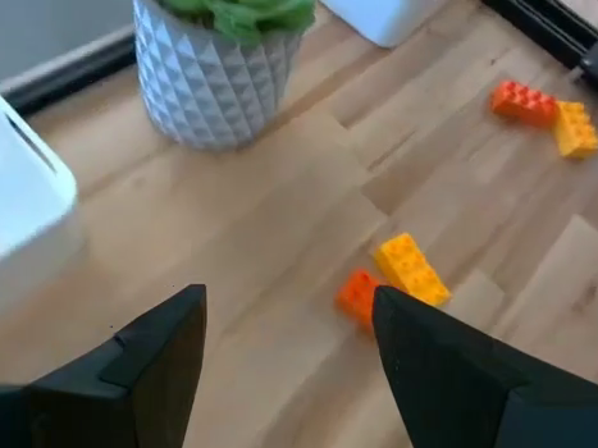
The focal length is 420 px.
In this image, is the red-orange block seen at [521, 104] narrower than 0.9 in?

No.

Looking at this picture, how long is the red-orange block seen at [521, 104]? Round it.

3 in.

